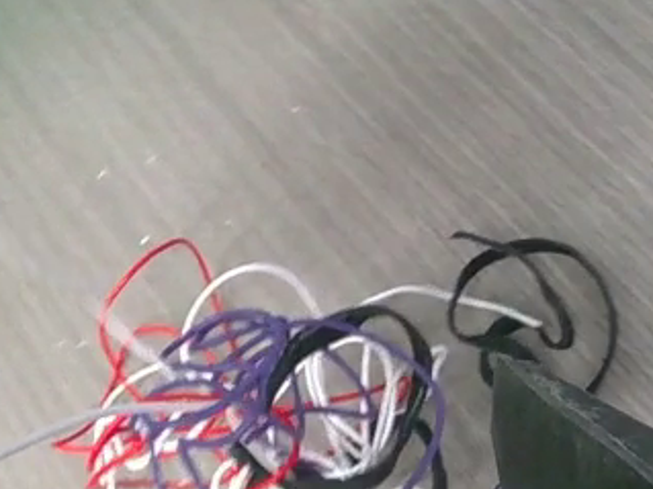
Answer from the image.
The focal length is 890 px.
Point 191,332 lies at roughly 12.9 in from the camera.
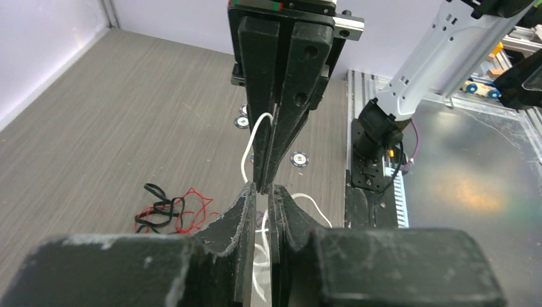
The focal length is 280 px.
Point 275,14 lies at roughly 5.9 in from the camera.
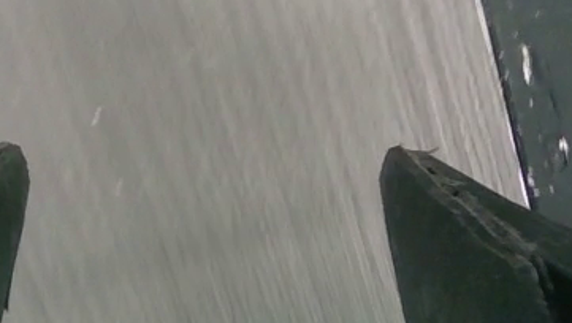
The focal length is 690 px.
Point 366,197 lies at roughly 12.4 in from the camera.
